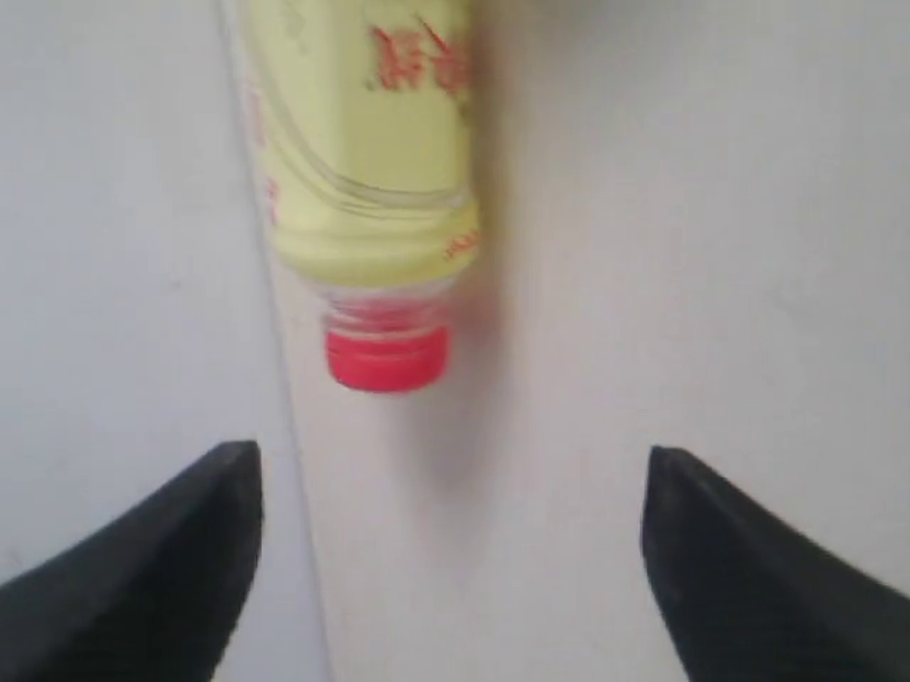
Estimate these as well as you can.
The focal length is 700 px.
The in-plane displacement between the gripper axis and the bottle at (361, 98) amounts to 24 mm to the left and 60 mm up.
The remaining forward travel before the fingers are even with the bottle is 76 mm.
